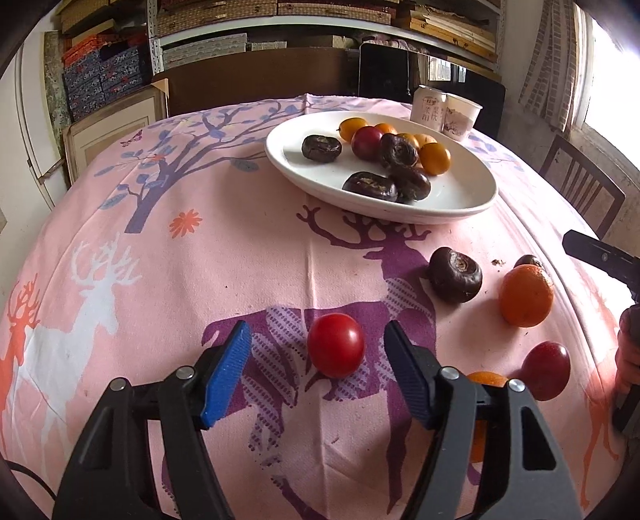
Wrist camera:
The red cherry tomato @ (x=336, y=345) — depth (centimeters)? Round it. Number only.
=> 10
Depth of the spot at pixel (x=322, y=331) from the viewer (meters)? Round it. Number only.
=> 0.11
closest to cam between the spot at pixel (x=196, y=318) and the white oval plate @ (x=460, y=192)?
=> spot at pixel (x=196, y=318)
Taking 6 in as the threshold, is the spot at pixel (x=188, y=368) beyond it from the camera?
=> No.
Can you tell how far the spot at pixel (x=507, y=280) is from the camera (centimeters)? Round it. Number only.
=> 13
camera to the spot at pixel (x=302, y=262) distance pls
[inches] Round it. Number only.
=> 7
